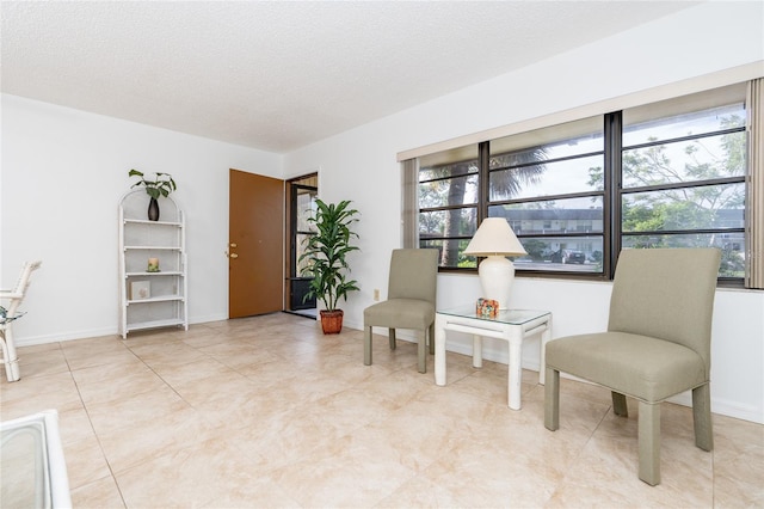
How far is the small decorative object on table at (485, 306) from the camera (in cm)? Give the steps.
Edge pixels: (475, 308), (499, 308)
True span ≈ 16.1 cm
Span in pixels = 499 - 475 = 24 px
Focal length ≈ 350 px
Depth = focal length · true span / span in pixels = 350 · 16.1 / 24 = 234.8 cm
